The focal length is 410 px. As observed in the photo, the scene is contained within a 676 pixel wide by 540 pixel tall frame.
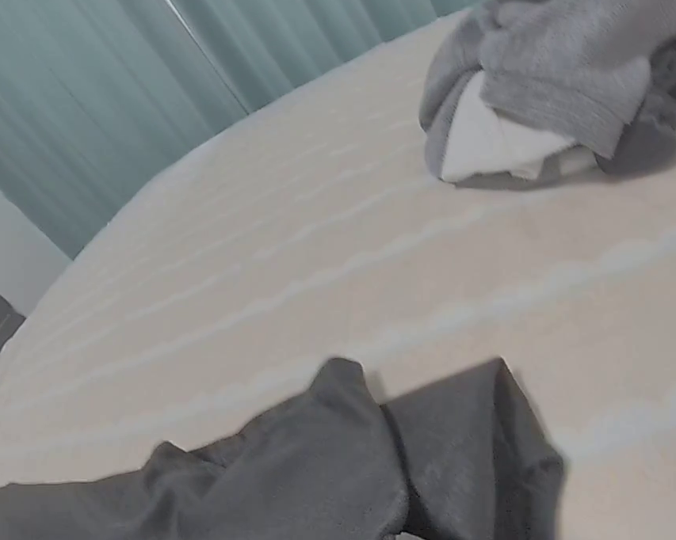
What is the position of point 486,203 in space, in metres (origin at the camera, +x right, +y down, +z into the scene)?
(0.091, -0.043, 0.247)

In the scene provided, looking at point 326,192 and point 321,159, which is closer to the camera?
point 326,192

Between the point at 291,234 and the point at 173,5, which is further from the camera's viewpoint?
the point at 173,5

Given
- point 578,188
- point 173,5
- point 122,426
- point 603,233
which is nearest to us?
point 603,233

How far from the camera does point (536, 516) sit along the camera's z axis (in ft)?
0.32

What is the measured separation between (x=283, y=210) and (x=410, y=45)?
631 mm

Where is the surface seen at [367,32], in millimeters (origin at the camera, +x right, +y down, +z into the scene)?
(80, -761, 1236)

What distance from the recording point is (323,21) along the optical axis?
1245 millimetres

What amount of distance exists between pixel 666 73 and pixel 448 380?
0.716 feet

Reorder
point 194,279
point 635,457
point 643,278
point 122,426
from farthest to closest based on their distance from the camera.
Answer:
point 194,279
point 122,426
point 643,278
point 635,457

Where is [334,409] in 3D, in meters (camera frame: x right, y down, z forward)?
(-0.002, 0.054, 0.155)

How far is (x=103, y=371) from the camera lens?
38.8cm

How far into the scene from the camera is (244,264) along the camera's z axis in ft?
1.23

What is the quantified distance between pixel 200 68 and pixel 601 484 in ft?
5.48

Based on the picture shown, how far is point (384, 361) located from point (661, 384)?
121mm

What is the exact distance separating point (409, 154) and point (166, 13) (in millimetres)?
1413

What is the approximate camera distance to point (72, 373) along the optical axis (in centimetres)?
44.5

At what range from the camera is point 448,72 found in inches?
12.27

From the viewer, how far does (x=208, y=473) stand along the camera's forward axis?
17.7 centimetres

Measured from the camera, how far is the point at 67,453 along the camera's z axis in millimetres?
311

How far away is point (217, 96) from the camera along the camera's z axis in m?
1.50

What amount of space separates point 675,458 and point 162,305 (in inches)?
17.38

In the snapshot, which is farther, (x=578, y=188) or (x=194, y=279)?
(x=194, y=279)
